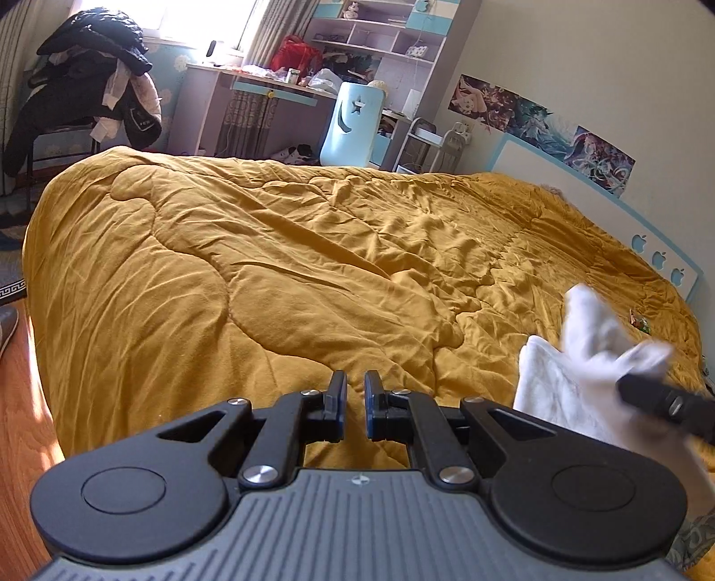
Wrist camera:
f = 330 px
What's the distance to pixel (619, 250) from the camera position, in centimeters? ~126.5 cm
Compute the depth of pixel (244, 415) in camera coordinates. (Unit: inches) ~3.4 in
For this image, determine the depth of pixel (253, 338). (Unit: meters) ~0.184 m
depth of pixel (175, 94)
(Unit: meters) ~1.642 m
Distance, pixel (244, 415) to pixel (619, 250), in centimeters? ~177.6 cm
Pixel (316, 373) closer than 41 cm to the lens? yes
